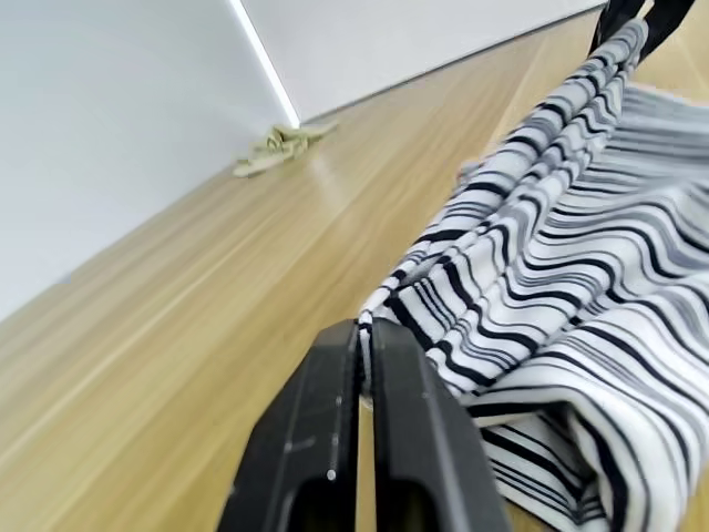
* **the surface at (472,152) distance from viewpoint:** 32.4 cm
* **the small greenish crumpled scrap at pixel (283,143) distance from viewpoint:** 69.4 cm
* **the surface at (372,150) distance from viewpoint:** 45.7 cm
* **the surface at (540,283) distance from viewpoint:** 15.1 cm
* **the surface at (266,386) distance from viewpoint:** 20.1 cm
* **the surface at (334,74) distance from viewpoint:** 81.7 cm
